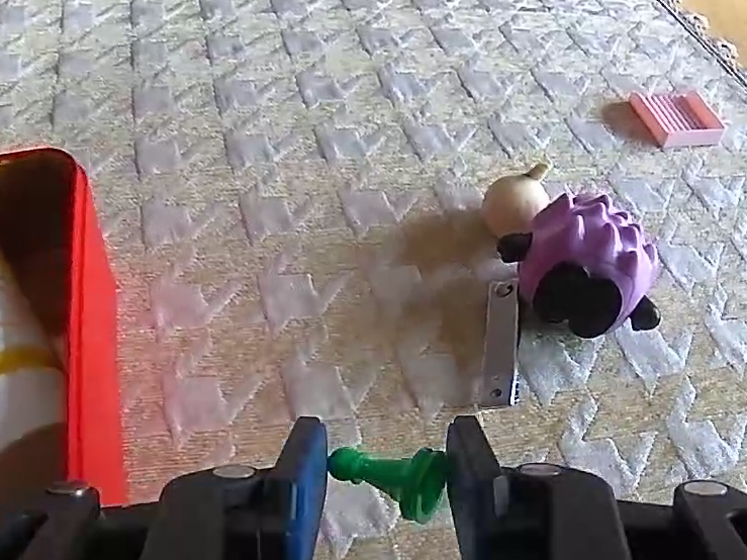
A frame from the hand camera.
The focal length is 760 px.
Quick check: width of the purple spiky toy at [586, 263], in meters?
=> 0.050
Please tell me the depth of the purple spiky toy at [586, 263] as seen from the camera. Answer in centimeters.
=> 26.4
